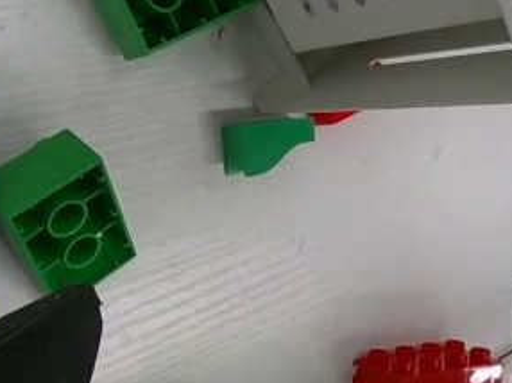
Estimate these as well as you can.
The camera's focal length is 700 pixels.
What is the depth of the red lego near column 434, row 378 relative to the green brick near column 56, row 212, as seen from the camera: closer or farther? farther
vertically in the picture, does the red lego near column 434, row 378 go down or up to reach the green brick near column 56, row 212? up
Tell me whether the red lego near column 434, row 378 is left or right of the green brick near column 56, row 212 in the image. right
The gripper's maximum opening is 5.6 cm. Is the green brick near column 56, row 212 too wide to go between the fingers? no
